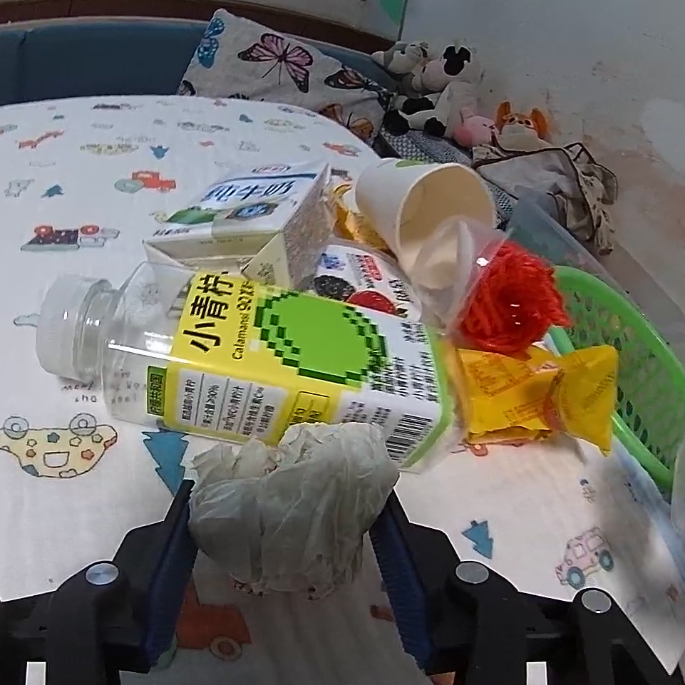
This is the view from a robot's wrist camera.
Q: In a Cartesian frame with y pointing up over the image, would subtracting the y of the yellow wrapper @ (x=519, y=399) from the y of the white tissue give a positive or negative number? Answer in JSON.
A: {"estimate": "negative"}
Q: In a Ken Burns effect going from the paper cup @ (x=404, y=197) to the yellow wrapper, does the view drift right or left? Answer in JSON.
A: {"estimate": "right"}
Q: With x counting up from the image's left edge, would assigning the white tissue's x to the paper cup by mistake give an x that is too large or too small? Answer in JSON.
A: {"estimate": "too small"}
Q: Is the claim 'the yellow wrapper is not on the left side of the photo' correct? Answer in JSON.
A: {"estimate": "yes"}
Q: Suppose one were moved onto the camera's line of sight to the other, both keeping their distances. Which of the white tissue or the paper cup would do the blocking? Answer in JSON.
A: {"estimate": "the white tissue"}
